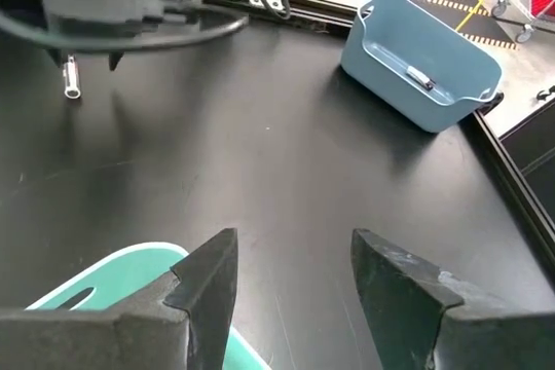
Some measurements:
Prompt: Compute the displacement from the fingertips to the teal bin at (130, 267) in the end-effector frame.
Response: Left by 8.9 cm, down by 5.9 cm, forward by 7.4 cm

